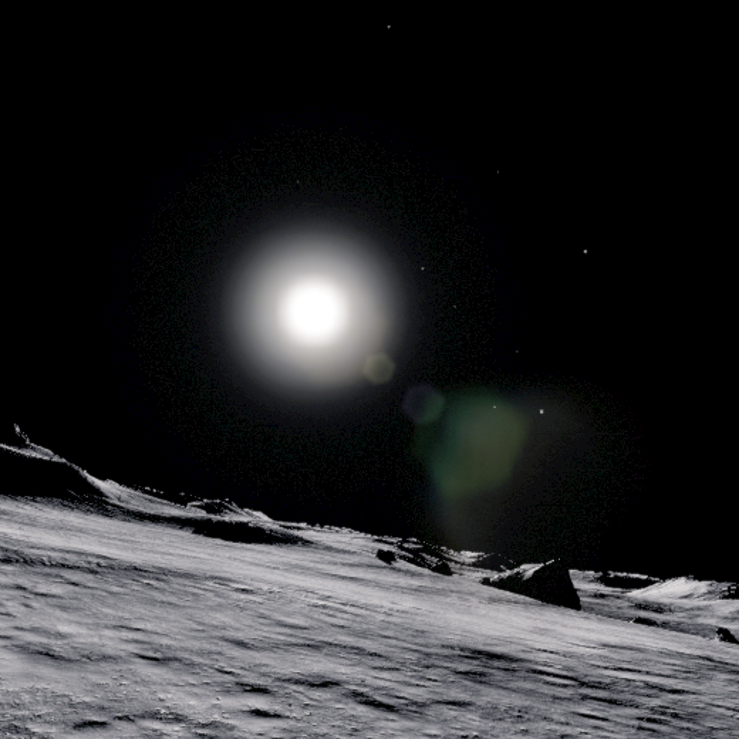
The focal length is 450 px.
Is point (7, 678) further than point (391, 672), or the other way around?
point (391, 672)

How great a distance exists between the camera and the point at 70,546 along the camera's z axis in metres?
22.8

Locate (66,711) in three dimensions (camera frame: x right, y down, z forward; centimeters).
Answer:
(-392, 450, 602)

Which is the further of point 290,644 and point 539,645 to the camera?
point 539,645

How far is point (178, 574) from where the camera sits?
779 inches

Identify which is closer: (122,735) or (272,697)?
(122,735)

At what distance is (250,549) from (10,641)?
1596 inches

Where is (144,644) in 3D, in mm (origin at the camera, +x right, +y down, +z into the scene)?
(-4538, 5676, 9367)

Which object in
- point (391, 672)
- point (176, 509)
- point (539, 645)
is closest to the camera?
point (391, 672)

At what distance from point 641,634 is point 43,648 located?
1454 inches

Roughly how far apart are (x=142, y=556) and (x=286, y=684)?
19.0m

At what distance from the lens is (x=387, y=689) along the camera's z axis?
9029mm

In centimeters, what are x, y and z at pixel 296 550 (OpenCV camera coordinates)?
(-859, 2236, 5486)

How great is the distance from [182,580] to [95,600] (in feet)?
21.0

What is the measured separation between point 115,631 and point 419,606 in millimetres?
18031

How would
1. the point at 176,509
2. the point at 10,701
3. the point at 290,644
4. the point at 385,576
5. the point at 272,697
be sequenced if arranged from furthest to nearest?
1. the point at 176,509
2. the point at 385,576
3. the point at 290,644
4. the point at 272,697
5. the point at 10,701

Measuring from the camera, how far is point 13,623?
934 centimetres

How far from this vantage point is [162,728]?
235 inches

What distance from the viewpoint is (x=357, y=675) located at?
380 inches

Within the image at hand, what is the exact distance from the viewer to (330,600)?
20272 millimetres

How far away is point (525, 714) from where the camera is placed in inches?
352

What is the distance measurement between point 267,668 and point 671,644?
3114 centimetres

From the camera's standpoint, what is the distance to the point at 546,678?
1240cm
